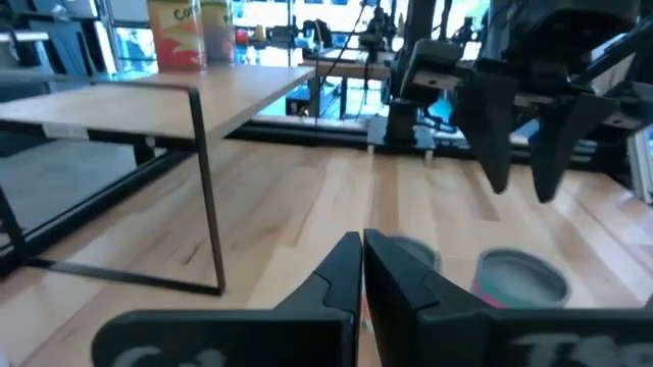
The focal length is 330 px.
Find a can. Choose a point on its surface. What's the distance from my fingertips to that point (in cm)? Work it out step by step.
Where the fingertips would meet: at (360, 245), depth ≈ 11.0 cm
Can: at (176, 14), depth ≈ 42.6 cm
Ahead = object depth - fingertip depth = 42.6 - 11.0 = 31.6 cm
Right of the fingertips ≈ -21.0 cm
Down from the fingertips ≈ -24.3 cm
Distance = √(ahead² + right² + down²) = √(31.6² + (-21.0)² + (-24.3)²) = 45.1 cm
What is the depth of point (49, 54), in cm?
304.8
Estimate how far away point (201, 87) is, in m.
0.381
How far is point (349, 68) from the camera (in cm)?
205.1
